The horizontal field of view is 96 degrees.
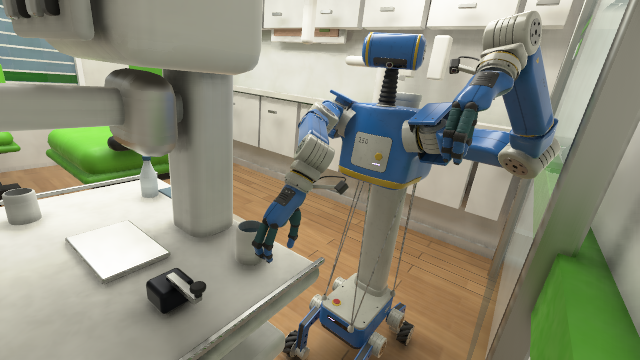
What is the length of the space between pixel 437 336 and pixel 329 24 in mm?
2785

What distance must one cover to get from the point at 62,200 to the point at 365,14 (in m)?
2.617

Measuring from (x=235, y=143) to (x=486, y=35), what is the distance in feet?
13.992

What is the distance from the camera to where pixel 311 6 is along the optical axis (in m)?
2.223

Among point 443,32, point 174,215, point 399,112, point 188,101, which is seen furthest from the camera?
point 443,32

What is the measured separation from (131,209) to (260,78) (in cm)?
325.7

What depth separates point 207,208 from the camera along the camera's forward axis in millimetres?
806

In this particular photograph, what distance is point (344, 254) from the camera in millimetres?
2411

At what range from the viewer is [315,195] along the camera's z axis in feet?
11.680

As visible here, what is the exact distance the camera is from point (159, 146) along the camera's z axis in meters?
0.636

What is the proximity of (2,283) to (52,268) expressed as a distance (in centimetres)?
7.7

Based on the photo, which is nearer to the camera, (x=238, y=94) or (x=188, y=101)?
(x=188, y=101)

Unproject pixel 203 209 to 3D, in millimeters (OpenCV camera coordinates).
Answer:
(-324, 82, 799)

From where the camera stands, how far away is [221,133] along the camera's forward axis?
30.43 inches

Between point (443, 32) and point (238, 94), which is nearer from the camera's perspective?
point (443, 32)

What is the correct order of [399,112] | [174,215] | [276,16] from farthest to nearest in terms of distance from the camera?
[276,16] > [399,112] > [174,215]

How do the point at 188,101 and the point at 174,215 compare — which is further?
the point at 174,215

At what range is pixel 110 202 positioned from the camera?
96.6cm

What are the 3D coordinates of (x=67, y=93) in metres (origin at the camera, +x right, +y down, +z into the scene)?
(-0.470, -0.161, 0.534)

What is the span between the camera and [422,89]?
2670 millimetres

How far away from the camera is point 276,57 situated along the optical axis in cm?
360.8

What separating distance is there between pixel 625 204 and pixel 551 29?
89.56 inches

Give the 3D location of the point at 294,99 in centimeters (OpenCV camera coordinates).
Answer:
(-28.6, -90.4, 322.6)
